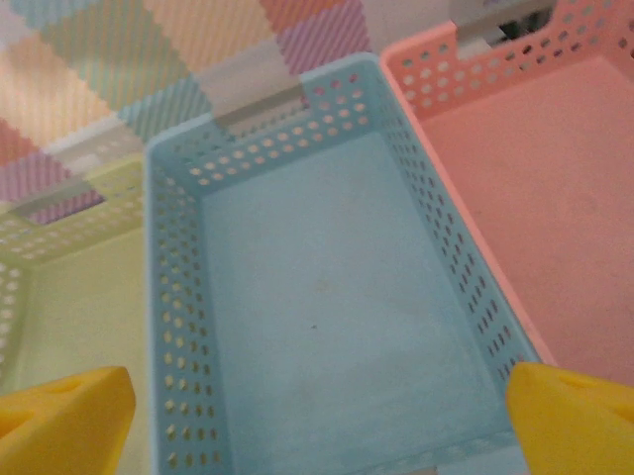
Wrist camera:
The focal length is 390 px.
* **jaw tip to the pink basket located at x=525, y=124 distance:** 328 mm
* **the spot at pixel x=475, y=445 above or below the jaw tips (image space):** below
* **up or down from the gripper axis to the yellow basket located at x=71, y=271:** down
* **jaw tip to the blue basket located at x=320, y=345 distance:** 206 mm
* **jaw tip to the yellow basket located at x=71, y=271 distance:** 392 mm
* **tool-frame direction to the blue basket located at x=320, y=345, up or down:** down
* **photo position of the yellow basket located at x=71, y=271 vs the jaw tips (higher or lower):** higher
